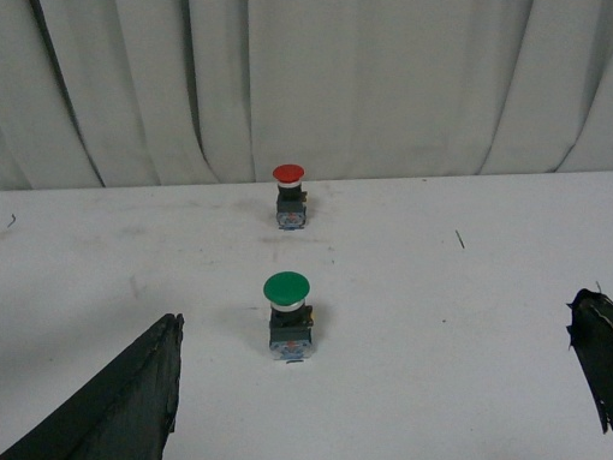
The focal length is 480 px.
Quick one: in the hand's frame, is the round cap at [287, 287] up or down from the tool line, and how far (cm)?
down: 18.4 cm
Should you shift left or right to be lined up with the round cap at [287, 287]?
left
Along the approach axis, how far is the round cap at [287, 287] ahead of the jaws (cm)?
~23.3 cm
